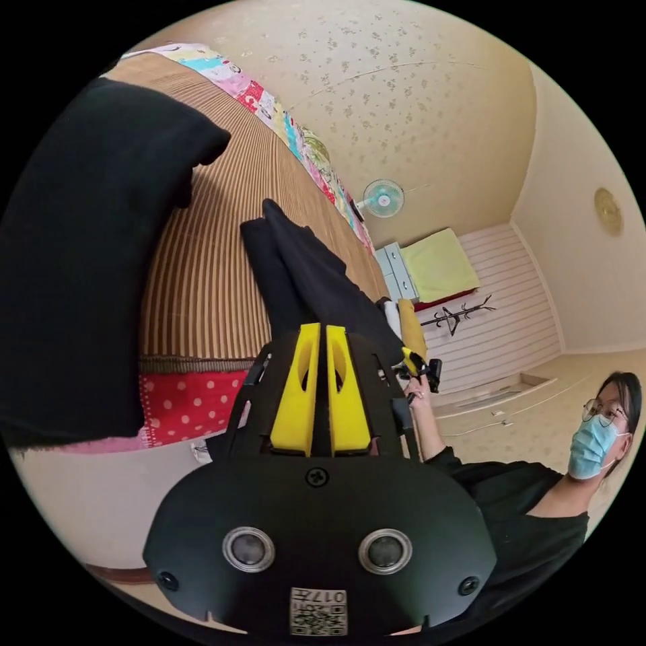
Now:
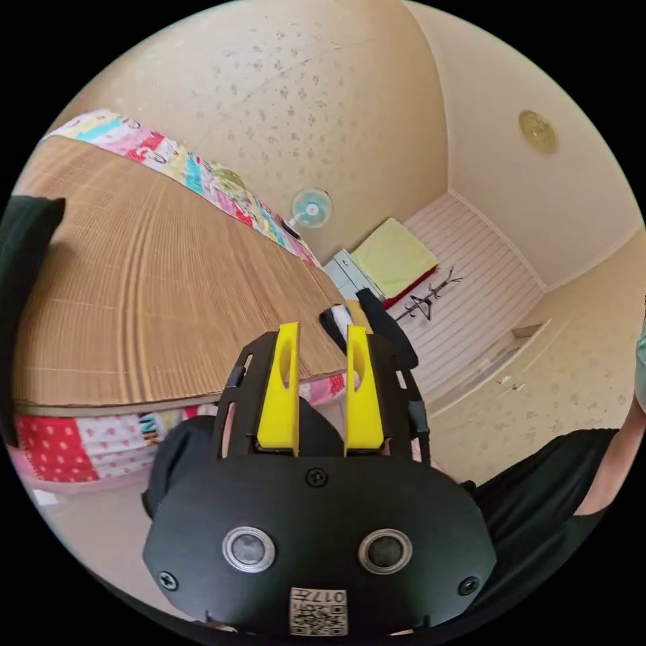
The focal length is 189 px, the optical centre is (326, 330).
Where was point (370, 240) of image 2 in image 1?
[423, 242]
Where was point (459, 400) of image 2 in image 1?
[452, 415]
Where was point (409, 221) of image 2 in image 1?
[465, 236]
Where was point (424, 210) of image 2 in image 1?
[482, 232]
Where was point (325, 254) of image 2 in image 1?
[378, 241]
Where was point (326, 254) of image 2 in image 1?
[379, 242]
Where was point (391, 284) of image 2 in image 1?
[429, 291]
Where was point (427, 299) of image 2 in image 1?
[457, 315]
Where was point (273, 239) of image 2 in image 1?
[346, 219]
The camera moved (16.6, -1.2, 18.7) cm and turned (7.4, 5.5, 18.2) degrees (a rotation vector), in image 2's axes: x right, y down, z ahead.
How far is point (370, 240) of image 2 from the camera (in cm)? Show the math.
Same point in image 1: (423, 242)
Lens distortion: too large to triangulate
Depth ≈ 311.9 cm
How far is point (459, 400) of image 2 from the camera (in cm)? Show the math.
Same point in image 1: (452, 415)
Lens distortion: too large to triangulate
Depth ≈ 185.3 cm
